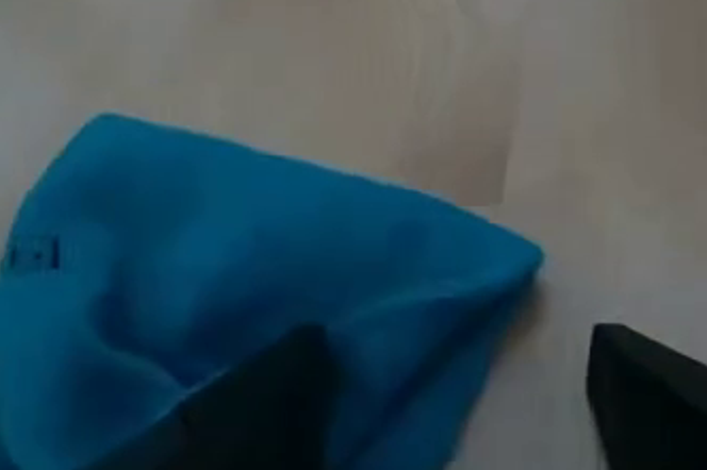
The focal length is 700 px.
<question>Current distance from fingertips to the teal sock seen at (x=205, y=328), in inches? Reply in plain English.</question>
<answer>From the end effector fingertips to the teal sock seen at (x=205, y=328) it is 1.6 inches.</answer>
